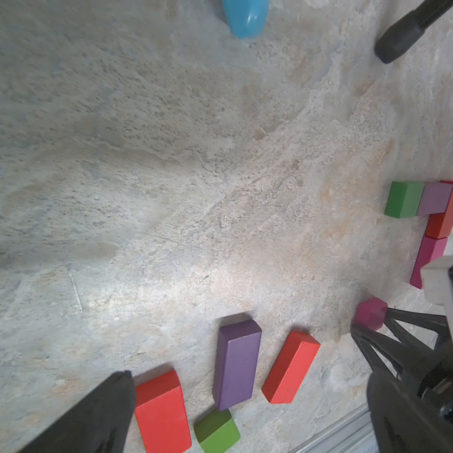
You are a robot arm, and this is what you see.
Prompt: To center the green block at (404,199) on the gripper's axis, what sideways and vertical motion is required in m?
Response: right 0.135 m / up 0.015 m

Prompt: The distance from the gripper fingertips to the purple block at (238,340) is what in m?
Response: 0.081 m

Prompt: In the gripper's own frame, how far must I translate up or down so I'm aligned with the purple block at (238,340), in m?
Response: down 0.050 m

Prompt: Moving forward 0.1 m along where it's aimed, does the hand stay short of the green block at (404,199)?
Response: yes

